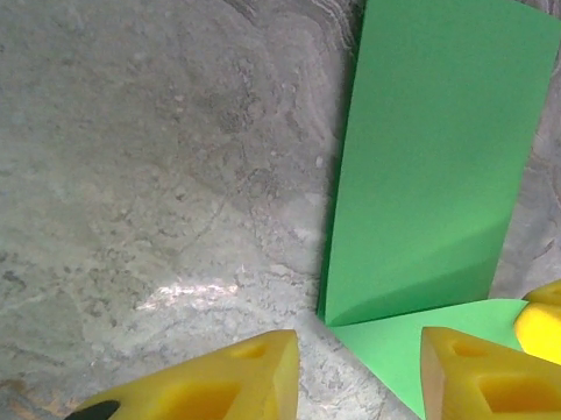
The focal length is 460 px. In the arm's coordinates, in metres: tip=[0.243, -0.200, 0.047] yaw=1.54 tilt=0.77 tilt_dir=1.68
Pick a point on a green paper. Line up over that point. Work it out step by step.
Green paper: at (386, 343)
Going straight down, the gripper lands at: (258, 282)
Error right in the picture ≈ 0.044 m
Error up in the picture ≈ -0.043 m
Picture right, in the arm's axes = (cos(yaw), sin(yaw)) = (cos(1.54), sin(1.54)) = (0.031, 1.000)
Picture up, in the arm's axes = (-sin(yaw), cos(yaw)) = (-1.000, 0.031)
Move = error right × picture right + error up × picture up = 0.044 × (0.031, 1.000) + (-0.043) × (-1.000, 0.031) = (0.044, 0.043) m
Target = tip + move = (0.243, -0.200) + (0.044, 0.043) = (0.287, -0.157) m
Length of the move = √(0.044² + 0.043²) = 0.062 m
Already lined up (within 0.02 m)? 0.062 ≥ 0.02, so no
